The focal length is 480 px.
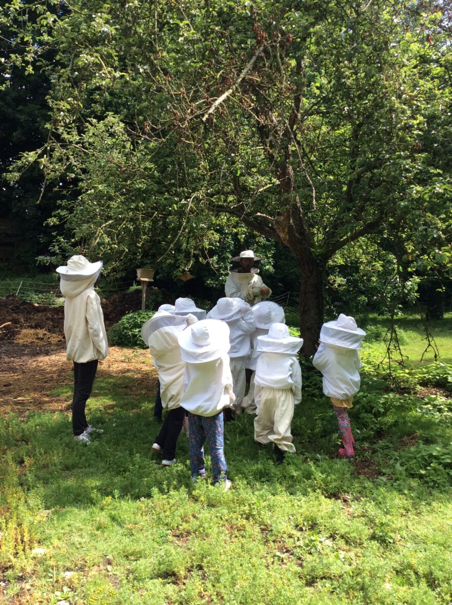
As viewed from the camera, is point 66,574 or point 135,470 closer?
point 66,574

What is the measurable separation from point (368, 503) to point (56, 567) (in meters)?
2.59

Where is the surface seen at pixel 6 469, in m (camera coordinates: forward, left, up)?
(4.89, 2.24, -1.70)

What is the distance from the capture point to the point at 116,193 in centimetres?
626

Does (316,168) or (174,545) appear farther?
(316,168)

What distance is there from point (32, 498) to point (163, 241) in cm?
437

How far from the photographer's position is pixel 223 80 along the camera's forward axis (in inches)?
244

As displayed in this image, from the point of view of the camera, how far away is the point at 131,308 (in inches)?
596

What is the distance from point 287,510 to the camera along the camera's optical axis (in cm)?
411

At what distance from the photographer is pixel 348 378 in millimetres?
5344

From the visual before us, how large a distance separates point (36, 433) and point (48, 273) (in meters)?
18.1

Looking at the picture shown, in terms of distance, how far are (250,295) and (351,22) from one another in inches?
154

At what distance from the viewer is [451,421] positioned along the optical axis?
6.40 meters

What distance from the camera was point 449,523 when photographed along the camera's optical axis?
3.86 m

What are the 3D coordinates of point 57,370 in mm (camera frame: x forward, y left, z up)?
(9555, 3371, -1363)

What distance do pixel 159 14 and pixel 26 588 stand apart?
6537 mm

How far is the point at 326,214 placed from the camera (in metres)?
7.58

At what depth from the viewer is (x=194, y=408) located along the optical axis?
4.51m

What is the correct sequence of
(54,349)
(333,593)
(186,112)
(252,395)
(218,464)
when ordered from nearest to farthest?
(333,593), (218,464), (186,112), (252,395), (54,349)

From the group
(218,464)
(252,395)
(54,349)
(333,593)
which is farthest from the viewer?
(54,349)

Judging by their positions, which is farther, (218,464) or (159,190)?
(159,190)

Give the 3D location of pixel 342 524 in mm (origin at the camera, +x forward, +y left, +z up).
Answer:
(3869, -942, -1792)

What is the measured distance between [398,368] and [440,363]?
948 mm
